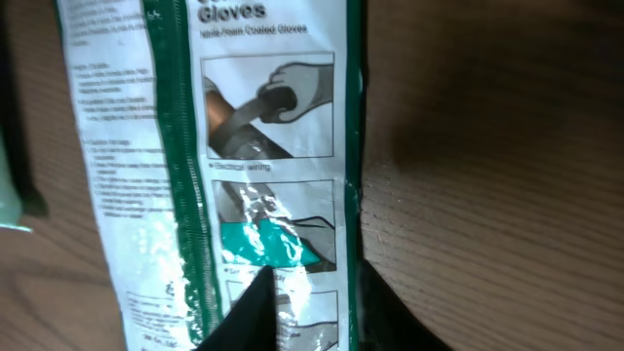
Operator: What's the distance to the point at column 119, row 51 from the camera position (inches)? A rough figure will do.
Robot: 5
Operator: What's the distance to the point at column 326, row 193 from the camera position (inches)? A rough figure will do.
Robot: 5
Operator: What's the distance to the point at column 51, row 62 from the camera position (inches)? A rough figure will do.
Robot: 6
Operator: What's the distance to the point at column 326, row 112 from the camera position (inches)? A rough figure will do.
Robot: 5
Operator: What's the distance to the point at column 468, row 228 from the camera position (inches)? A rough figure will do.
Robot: 5
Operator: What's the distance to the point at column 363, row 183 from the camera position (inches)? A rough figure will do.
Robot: 5
